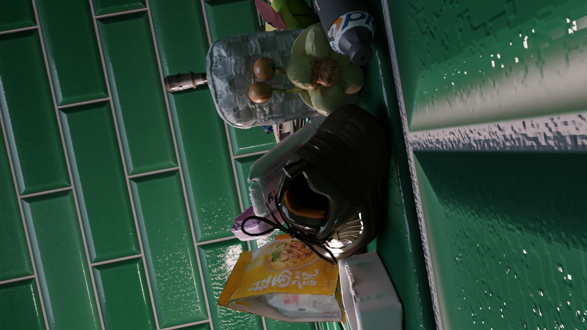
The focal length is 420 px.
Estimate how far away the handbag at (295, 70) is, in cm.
47.5
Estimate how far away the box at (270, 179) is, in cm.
55.0
